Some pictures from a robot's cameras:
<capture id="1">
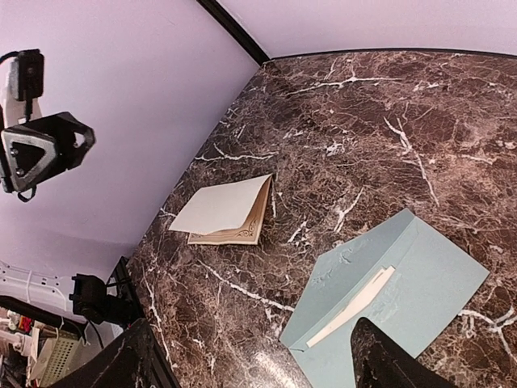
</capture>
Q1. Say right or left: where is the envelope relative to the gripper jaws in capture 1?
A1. right

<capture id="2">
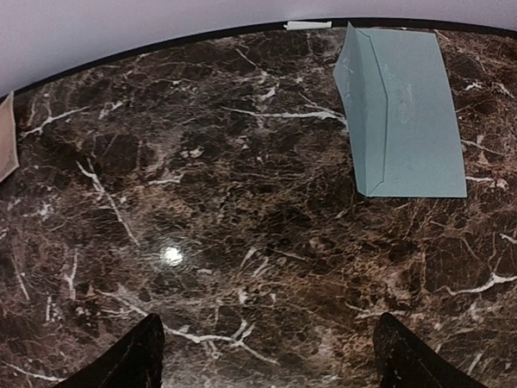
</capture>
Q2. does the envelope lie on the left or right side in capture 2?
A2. right

